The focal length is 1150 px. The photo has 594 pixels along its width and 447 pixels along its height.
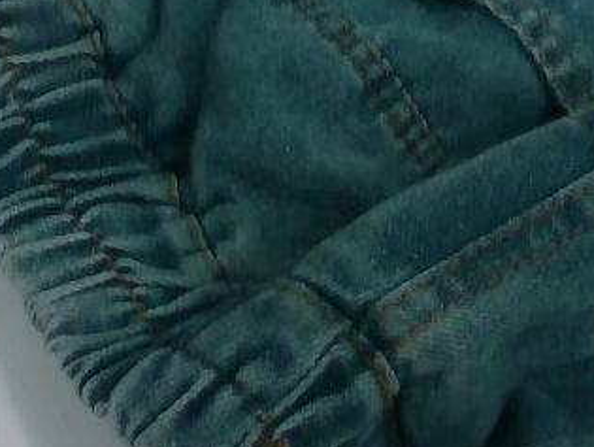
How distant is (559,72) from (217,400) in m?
0.118

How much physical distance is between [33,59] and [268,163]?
0.191 feet

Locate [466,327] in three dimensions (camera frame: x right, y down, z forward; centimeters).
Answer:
(3.5, 2.1, 24.1)

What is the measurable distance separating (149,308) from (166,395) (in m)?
0.022

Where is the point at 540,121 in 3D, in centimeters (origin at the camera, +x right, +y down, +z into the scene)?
(5.7, -2.4, 27.4)

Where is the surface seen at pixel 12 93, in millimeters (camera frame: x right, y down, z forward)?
(-63, -29, 253)

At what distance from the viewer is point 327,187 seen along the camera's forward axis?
0.851 feet

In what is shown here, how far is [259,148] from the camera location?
26.2 cm

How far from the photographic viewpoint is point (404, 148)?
26.4 cm

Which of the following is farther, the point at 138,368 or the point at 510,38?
the point at 510,38

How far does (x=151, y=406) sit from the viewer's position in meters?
0.223

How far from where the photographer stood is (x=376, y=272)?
0.794ft

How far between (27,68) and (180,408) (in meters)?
0.087

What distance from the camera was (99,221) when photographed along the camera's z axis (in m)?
0.248

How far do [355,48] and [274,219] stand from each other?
0.048m

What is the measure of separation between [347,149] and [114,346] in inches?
2.83

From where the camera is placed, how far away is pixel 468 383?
9.49 inches

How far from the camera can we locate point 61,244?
241mm

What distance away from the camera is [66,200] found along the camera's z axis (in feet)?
0.815
